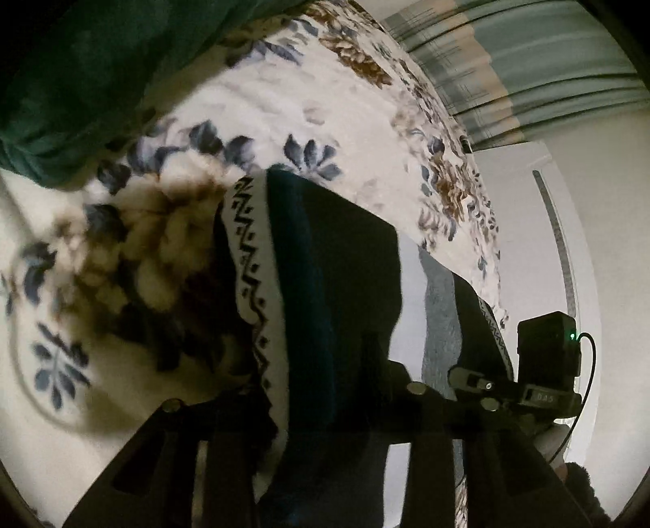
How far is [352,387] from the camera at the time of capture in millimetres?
84

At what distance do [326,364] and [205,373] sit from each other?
62 mm

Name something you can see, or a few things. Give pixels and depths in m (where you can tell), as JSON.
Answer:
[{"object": "dark green cushion", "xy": [81, 72]}, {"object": "small knit garment", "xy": [325, 293], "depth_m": 0.093}, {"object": "white wall", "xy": [609, 243]}, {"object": "floral blanket", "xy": [284, 97], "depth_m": 0.159}]

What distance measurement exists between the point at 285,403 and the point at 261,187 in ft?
0.272

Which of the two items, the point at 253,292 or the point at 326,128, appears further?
the point at 326,128

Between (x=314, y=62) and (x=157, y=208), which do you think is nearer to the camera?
(x=157, y=208)

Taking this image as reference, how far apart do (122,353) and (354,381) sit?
9.7 centimetres

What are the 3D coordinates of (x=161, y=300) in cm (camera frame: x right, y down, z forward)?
(-7.3, 1.1, 9.1)

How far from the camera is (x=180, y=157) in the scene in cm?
10.4

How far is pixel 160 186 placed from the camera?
9.6 cm

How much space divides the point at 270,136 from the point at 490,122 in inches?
50.02

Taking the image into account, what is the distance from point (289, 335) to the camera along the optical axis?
7.8cm

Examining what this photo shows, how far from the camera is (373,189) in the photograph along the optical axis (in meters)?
0.219

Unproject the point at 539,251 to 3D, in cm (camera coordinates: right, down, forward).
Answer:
(85.6, -9.6, 72.6)

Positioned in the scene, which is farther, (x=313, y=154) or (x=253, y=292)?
(x=313, y=154)

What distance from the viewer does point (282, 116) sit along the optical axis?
155mm

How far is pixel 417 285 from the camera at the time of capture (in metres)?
0.155

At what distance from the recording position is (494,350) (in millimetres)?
193
